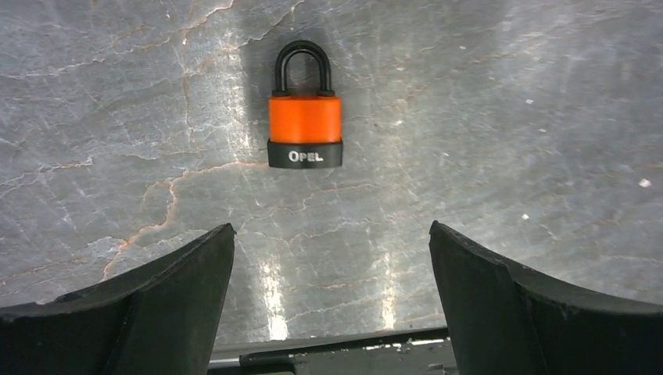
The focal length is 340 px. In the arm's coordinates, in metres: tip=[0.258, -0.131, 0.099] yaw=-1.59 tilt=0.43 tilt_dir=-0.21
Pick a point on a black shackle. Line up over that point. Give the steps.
Black shackle: pixel (326, 76)
Where the gripper would land: (323, 172)
Offset right in the picture ≈ 0.003 m
Offset up in the picture ≈ 0.054 m
Picture right, in the arm's axes = (cos(yaw), sin(yaw)) = (cos(-1.59), sin(-1.59)) = (-0.019, -1.000)
Picture up, in the arm's axes = (-sin(yaw), cos(yaw)) = (1.000, -0.019)
Move = offset right × picture right + offset up × picture up = 0.003 × (-0.019, -1.000) + 0.054 × (1.000, -0.019) = (0.054, -0.004) m
Goal = tip + move = (0.258, -0.131) + (0.054, -0.004) = (0.312, -0.135) m
Distance to move = √(0.054² + (-0.004)²) = 0.054 m
Lined up before moving (within 0.02 m)? 0.054 ≥ 0.02, so no
